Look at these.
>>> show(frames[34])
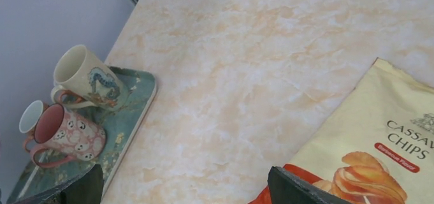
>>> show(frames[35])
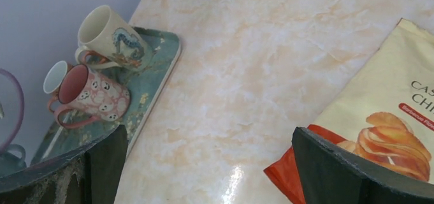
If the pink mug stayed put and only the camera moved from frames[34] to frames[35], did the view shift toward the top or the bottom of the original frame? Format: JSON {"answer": "the bottom"}
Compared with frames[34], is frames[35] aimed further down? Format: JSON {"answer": "yes"}
